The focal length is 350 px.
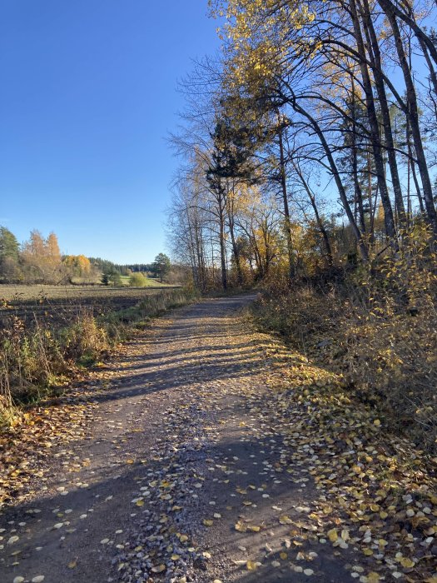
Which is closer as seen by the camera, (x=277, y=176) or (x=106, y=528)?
(x=106, y=528)

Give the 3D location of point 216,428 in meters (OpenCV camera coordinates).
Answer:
(-0.04, 1.99, 5.03)

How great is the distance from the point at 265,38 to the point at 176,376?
8287 mm

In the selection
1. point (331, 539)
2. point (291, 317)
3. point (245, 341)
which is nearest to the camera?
point (331, 539)

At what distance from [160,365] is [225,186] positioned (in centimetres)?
2251

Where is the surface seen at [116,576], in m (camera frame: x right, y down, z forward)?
(-0.74, 2.08, 2.53)

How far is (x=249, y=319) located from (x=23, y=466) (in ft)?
39.1

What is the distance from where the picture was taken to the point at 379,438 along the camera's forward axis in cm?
452

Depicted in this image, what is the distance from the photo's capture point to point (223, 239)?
3206cm

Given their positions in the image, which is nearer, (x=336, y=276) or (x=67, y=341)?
(x=67, y=341)

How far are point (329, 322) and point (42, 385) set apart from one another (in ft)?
27.5

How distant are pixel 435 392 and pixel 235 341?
6.62m

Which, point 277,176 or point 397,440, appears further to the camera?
point 277,176

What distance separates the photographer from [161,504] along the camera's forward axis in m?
3.35

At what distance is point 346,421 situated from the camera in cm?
502

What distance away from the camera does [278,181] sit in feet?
49.7

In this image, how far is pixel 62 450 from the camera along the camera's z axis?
4.51 m

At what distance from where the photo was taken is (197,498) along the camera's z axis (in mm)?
3436

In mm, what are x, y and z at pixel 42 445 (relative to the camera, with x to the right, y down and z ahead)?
(-2356, 2060, 4648)

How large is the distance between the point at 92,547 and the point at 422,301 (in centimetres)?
565

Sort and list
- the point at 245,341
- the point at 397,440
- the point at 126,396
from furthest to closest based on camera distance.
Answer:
the point at 245,341 > the point at 126,396 > the point at 397,440

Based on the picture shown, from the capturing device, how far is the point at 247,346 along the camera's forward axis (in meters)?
10.0

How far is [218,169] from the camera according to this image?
71.9 feet
